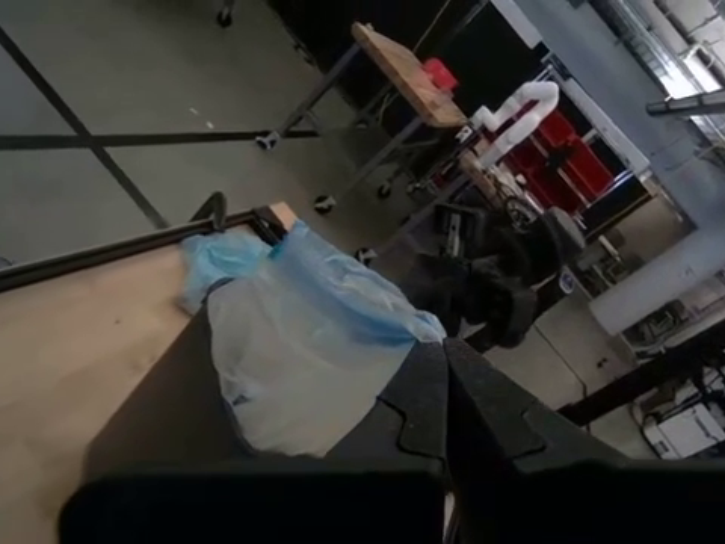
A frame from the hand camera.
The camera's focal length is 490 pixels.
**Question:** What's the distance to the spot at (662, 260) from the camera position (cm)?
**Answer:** Around 456.7 cm.

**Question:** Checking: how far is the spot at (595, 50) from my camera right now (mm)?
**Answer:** I'd say 4263 mm.

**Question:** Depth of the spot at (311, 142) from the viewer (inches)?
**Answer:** It's about 145.0 in away.

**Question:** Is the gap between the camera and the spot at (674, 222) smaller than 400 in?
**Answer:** yes

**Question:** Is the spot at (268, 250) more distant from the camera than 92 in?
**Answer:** no

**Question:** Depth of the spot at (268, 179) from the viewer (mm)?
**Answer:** That's 2946 mm.

